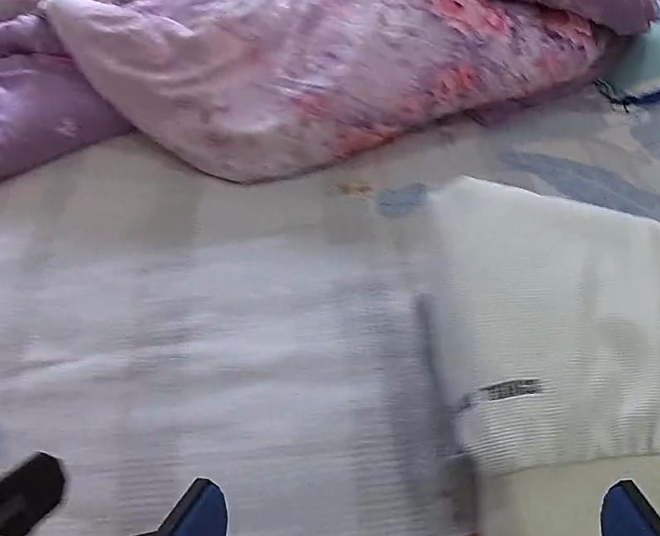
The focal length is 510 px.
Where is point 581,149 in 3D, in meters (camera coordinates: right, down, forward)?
(0.364, -0.189, 0.678)

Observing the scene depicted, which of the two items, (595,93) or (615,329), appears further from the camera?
(595,93)

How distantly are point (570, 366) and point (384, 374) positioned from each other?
197 mm

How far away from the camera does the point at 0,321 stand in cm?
56.3

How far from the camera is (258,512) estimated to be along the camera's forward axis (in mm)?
403

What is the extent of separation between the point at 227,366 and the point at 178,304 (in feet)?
0.340

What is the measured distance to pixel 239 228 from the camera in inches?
24.16

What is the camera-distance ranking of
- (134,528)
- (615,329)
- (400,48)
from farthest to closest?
(400,48) → (134,528) → (615,329)

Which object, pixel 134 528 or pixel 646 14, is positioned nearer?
pixel 134 528

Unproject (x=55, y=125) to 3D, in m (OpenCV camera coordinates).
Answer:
(-0.462, -0.250, 0.742)

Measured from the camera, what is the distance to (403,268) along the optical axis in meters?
0.555

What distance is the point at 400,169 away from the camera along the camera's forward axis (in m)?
0.661

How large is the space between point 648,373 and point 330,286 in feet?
1.087

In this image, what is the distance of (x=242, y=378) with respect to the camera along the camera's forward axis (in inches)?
19.13

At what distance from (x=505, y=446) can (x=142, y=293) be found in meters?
0.434

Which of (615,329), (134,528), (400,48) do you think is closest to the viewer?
(615,329)

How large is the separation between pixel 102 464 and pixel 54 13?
33.38 inches

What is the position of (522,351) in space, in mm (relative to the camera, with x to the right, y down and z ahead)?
(132, 56, 329)

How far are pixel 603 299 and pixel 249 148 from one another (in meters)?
0.472

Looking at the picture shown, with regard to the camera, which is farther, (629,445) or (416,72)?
(416,72)

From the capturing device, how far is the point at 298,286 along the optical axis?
551 millimetres

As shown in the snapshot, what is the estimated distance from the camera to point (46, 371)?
1.675 ft

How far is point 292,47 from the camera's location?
2.264ft
